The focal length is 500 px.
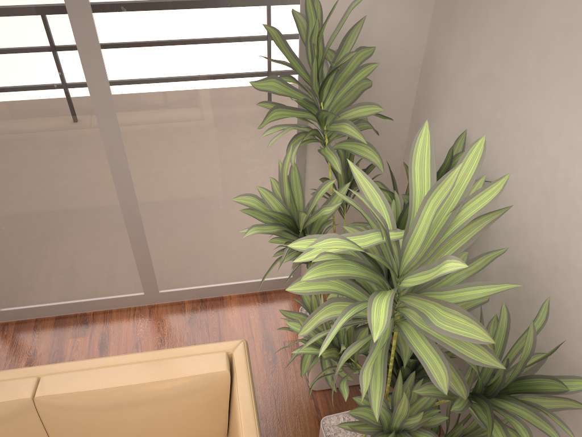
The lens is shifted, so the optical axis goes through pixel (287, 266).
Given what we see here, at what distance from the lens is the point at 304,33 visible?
6.88 feet

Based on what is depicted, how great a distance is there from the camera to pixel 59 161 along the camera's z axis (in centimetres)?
263

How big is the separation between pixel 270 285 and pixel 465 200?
2493 mm

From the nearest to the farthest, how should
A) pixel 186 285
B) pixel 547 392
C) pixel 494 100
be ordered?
pixel 547 392 → pixel 494 100 → pixel 186 285

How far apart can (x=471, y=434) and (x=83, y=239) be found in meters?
2.35

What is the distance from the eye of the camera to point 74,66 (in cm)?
231

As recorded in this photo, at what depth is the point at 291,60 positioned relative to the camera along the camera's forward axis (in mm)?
2021

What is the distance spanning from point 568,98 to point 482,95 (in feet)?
1.72

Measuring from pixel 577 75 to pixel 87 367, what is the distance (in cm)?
214

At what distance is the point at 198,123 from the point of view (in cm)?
261

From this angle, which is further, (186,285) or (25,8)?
(186,285)

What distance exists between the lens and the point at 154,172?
9.08 feet

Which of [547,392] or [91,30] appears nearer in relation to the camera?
[547,392]

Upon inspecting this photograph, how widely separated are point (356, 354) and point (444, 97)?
1.37 m

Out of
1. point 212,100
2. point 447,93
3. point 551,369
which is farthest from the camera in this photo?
point 212,100

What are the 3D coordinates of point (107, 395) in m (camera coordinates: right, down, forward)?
(-0.74, 0.53, 2.07)

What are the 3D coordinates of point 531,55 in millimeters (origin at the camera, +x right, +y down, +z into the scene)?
(853, -738, 1750)

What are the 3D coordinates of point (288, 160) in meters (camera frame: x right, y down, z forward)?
(0.00, -0.42, 1.96)

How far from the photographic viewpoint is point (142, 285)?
3.34 m

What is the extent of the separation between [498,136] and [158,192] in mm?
1796

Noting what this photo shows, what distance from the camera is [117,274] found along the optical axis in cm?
324

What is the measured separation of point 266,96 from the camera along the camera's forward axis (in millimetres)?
2576
